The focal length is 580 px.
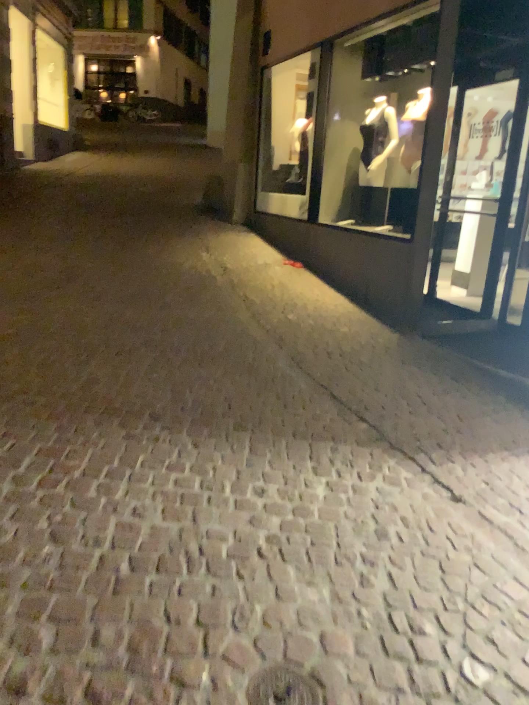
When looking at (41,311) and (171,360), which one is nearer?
(171,360)

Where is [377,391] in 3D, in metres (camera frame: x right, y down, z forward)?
(0.70, 0.29, 3.60)

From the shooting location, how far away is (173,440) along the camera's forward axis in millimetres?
2701

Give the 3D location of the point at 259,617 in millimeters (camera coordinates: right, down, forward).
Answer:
(-14, 828, 1770)

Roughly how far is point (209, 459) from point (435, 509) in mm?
1008

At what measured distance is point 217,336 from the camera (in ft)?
13.5

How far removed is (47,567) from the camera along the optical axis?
181 centimetres

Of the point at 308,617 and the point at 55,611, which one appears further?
the point at 308,617

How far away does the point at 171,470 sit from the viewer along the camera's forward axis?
2465 mm

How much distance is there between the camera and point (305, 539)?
7.12 ft

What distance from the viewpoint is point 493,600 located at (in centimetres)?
201

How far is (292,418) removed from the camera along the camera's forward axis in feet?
10.2

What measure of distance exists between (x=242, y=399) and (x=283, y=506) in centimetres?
97

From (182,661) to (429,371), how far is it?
282 centimetres

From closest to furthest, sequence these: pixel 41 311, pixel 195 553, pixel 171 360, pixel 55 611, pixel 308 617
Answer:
pixel 55 611, pixel 308 617, pixel 195 553, pixel 171 360, pixel 41 311

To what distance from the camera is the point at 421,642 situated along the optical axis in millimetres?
1771

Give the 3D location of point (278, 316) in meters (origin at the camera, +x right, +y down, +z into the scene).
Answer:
(0.12, -0.23, 4.72)

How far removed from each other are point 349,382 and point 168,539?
74.6 inches

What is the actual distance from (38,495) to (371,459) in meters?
1.54

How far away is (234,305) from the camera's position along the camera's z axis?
485cm

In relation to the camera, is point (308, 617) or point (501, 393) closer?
point (308, 617)

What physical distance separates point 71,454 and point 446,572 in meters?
1.55

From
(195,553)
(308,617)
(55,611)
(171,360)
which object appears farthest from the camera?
(171,360)
